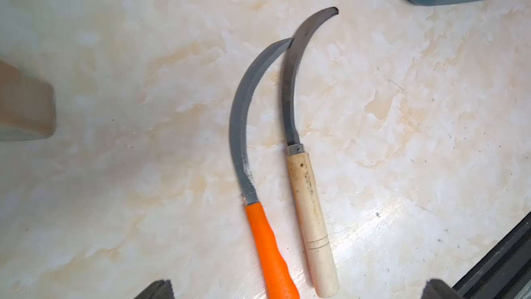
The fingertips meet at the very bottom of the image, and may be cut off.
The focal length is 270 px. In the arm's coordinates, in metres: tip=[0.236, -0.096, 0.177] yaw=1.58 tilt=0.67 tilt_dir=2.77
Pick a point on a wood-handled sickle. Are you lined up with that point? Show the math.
Wood-handled sickle: pixel (298, 160)
Spot straight below the gripper: (244, 228)
Gap right in the image ≈ 0.047 m
Gap up in the image ≈ 0.058 m
Image right, in the arm's axes = (cos(yaw), sin(yaw)) = (cos(1.58), sin(1.58)) = (-0.009, 1.000)
Image up, in the arm's axes = (-sin(yaw), cos(yaw)) = (-1.000, -0.009)
Move = gap right · image right + gap up · image up = 0.047 · (-0.009, 1.000) + 0.058 · (-1.000, -0.009) = (-0.058, 0.046) m
Target = tip + move = (0.236, -0.096) + (-0.058, 0.046) = (0.178, -0.050) m
Length of the move = √((-0.058)² + 0.046²) = 0.074 m
Lined up (within 0.02 m)? 0.074 ≥ 0.02, so no
